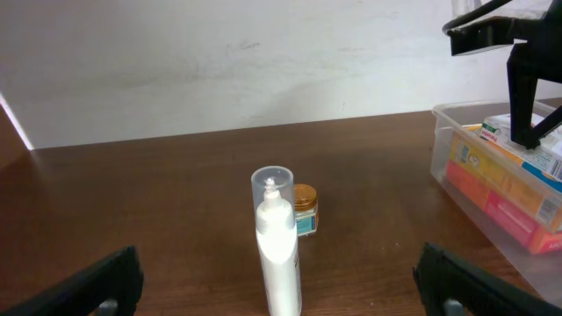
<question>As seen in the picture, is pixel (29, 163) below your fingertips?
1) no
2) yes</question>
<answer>1)</answer>
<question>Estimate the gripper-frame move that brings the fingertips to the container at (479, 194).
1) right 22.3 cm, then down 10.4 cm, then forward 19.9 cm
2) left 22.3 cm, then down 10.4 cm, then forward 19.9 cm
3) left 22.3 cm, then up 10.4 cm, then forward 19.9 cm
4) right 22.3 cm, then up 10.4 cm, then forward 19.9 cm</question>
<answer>1)</answer>
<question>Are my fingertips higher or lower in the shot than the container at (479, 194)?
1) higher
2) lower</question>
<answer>2)</answer>
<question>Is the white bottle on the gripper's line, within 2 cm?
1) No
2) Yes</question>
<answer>1)</answer>
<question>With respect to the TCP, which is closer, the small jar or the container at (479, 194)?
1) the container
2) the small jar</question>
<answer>2)</answer>
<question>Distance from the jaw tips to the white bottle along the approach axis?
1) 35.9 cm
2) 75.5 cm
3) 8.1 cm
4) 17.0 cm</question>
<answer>3)</answer>
